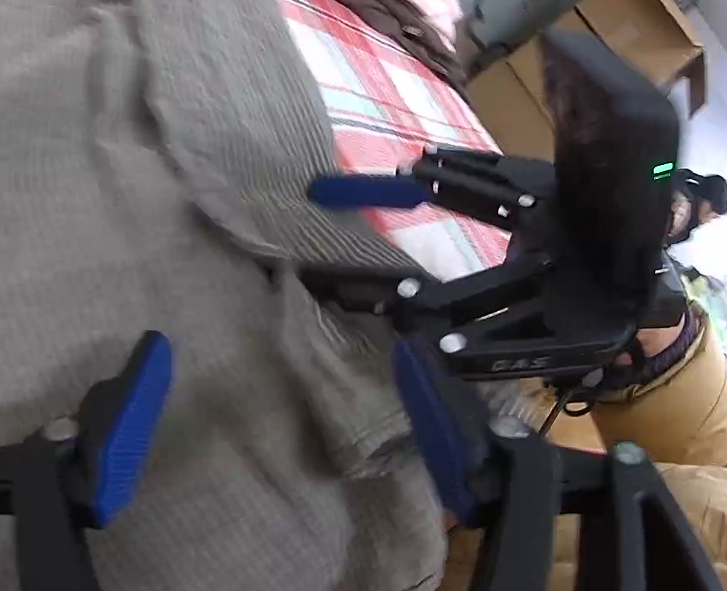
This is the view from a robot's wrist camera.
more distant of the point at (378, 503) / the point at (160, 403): The point at (378, 503).
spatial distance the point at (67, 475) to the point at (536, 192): 19.9 centimeters.
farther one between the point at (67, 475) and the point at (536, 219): The point at (536, 219).
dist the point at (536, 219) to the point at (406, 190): 6.0 centimeters.
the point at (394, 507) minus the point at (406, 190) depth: -4.2 centimeters.
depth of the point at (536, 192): 18.9 centimeters.
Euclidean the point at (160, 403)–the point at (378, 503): 9.0 centimeters.
